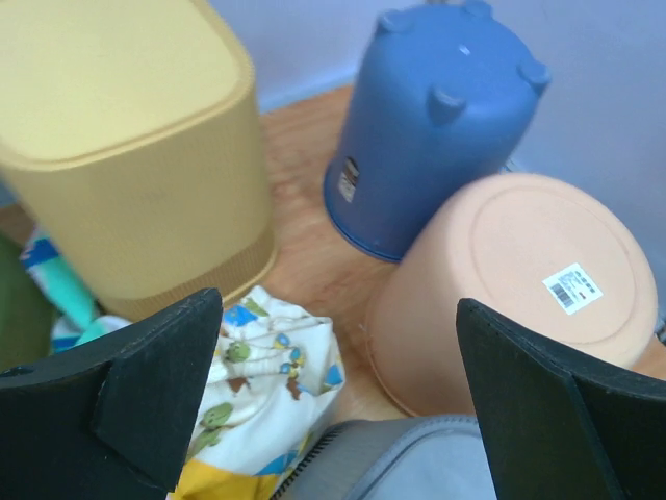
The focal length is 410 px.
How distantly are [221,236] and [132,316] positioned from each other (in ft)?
0.451

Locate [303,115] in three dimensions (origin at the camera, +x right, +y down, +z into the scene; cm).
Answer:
(-6.4, -24.5, 71.7)

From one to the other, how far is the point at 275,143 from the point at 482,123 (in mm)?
378

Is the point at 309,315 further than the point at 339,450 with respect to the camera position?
Yes

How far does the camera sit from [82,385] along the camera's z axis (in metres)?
0.071

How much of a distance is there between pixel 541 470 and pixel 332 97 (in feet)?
2.439

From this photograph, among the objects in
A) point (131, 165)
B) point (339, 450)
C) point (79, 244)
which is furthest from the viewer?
point (79, 244)

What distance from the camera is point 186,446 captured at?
0.121 metres

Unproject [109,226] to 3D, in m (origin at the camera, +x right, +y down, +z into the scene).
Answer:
(-0.175, -0.021, 0.307)

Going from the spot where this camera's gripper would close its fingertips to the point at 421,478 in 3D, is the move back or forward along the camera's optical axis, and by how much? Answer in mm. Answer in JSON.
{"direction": "forward", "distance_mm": 56}

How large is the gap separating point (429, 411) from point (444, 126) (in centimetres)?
31.6

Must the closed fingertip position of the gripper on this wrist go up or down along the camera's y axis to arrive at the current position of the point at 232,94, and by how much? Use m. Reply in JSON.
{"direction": "up", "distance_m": 0.137}

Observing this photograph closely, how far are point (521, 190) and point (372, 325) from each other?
24.3cm

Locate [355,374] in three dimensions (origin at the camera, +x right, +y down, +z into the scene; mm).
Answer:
(21, 155, 522)

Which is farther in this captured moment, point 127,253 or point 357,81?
point 357,81

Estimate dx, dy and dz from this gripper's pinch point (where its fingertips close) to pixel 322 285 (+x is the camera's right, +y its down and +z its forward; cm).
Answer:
(-2.4, 2.7, 42.2)

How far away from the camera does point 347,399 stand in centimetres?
50.6

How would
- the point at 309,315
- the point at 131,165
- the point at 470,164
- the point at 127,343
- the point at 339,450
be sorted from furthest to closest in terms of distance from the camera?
the point at 309,315, the point at 470,164, the point at 131,165, the point at 339,450, the point at 127,343

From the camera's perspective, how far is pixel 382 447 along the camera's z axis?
0.701 feet

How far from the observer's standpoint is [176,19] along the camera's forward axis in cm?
33.1

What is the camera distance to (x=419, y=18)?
17.10 inches

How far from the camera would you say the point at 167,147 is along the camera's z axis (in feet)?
0.920

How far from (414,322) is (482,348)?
27.4cm

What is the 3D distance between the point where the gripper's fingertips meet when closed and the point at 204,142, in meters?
0.205

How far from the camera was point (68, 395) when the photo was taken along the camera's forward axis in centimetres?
6.7

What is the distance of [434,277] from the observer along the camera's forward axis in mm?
352
